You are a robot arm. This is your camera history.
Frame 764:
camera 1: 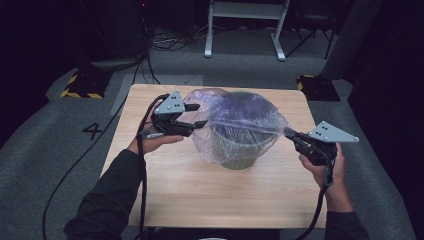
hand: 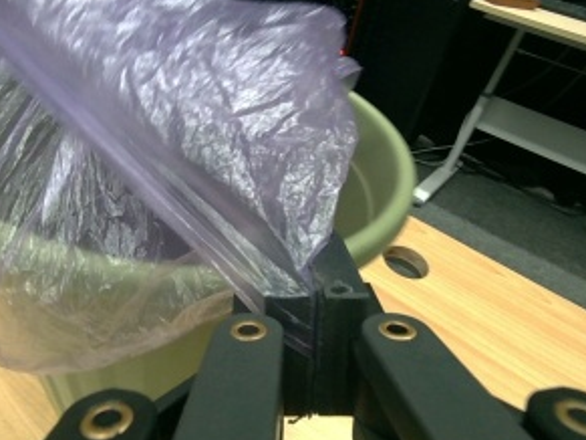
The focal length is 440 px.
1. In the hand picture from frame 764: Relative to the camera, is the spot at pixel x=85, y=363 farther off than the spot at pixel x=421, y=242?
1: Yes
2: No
2
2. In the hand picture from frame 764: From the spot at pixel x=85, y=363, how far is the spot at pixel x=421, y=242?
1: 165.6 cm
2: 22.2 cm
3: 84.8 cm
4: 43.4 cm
4
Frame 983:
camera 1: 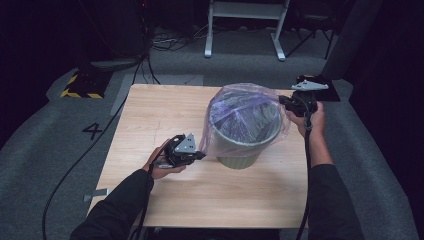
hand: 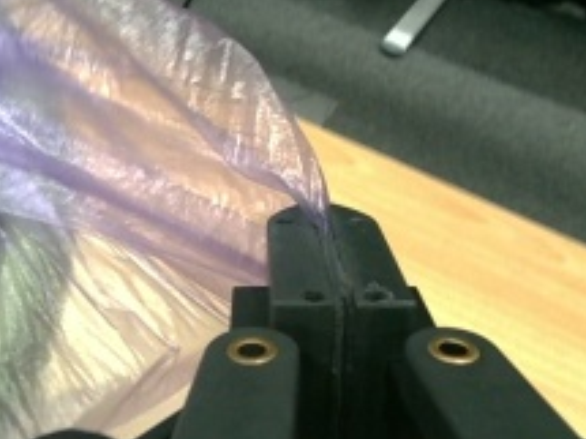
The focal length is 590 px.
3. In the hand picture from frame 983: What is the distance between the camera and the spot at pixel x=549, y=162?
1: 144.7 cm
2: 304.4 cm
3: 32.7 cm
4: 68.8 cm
1
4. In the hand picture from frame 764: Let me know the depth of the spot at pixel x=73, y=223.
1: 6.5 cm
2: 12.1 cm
2
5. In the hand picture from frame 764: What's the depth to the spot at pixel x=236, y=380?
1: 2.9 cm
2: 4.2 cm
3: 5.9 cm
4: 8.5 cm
3
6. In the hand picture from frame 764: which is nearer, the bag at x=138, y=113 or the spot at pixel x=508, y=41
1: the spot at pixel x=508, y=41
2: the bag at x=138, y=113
2
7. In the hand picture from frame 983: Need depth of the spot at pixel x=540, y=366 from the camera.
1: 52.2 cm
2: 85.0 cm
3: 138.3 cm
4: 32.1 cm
4
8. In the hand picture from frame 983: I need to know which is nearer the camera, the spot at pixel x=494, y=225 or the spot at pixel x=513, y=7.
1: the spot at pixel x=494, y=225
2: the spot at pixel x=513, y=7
1
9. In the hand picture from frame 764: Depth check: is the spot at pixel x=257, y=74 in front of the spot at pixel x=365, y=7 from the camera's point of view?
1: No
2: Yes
2
